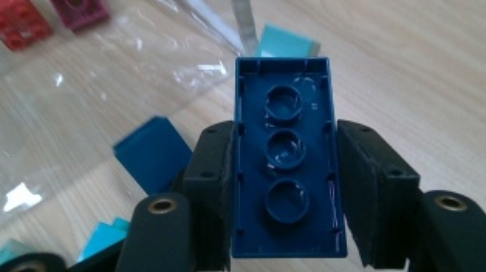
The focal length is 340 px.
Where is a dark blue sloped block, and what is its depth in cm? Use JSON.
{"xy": [287, 195], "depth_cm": 8.3}
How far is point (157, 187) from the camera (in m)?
0.172
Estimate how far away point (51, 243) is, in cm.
17.3
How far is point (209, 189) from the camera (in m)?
0.068
